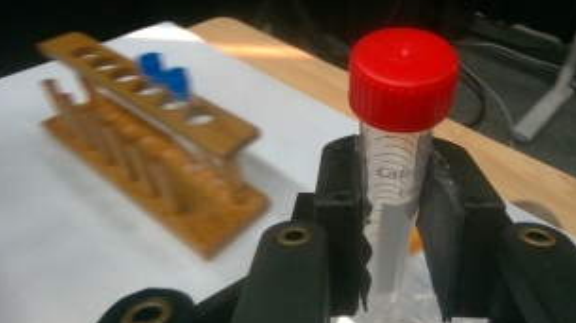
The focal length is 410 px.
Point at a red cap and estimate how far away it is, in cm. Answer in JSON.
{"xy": [405, 63], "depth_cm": 7.0}
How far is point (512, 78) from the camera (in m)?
1.731
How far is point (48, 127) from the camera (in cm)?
38.8
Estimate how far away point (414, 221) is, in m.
0.098
